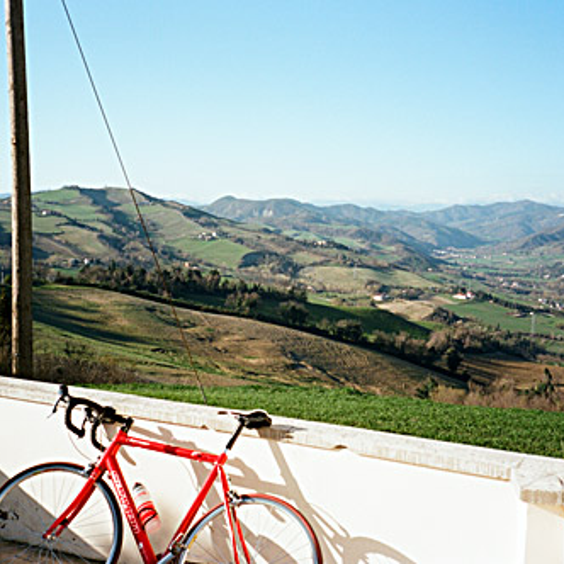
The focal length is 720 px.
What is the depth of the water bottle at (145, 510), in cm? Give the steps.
Endpoints: (136, 482), (154, 530)
Physical span: about 18.4 cm
Apparent span = sqrt((154 - 136)^2 + (530 - 482)^2) = 51 px
Depth = focal length * physical span / apparent span = 720 * 18.4 / 51 = 259.8 cm
